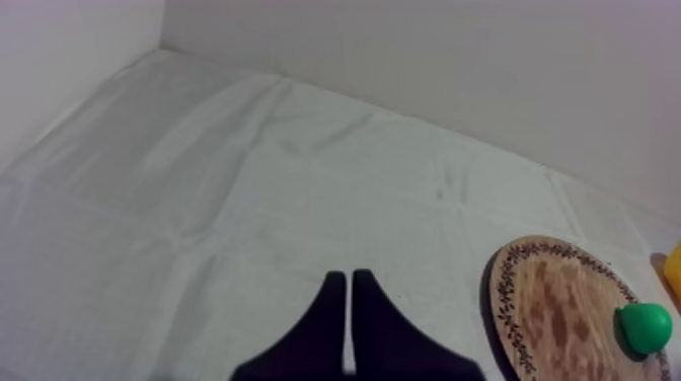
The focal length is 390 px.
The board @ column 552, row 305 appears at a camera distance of 14.6 inches.
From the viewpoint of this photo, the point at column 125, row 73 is 21.7 inches away.
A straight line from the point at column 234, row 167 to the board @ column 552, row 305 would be 15.5 inches long.
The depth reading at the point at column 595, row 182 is 26.6 inches.
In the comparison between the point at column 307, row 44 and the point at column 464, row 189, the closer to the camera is the point at column 464, row 189.
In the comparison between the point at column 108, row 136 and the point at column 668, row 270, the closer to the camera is the point at column 108, row 136.
